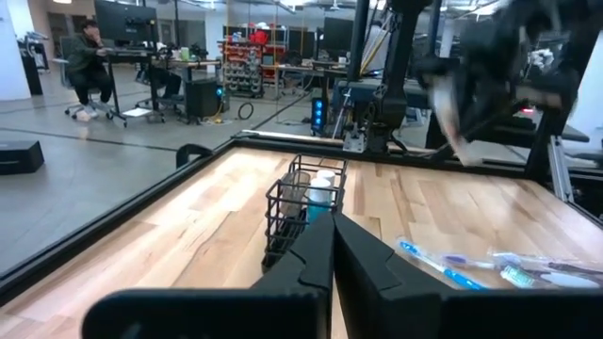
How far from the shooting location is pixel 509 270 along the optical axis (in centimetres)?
41.9

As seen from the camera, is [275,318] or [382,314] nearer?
[275,318]

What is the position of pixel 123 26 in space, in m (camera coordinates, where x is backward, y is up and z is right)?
(-3.453, 1.666, -2.064)

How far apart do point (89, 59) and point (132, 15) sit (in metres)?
0.714

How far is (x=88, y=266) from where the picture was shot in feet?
1.242

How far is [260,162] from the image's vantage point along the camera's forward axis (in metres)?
0.772

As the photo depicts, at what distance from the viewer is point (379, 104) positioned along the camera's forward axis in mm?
718

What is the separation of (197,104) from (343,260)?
4134mm

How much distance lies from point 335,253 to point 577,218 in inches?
29.05

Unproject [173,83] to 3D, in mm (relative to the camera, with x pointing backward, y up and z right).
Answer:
(-4062, 1191, -1745)

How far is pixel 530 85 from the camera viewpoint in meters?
0.350

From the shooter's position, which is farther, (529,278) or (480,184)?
(480,184)

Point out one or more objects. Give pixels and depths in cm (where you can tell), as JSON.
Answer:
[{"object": "seated person", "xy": [85, 61], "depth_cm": 346.7}, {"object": "wooden table", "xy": [217, 226], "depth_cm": 49.0}, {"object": "concrete floor", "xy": [85, 160]}]

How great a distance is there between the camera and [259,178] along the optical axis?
0.681 m

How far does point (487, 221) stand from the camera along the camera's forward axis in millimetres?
562

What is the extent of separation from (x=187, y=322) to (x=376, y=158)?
83.9 cm

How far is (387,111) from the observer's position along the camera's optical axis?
2.322 feet

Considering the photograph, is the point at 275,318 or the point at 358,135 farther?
the point at 358,135
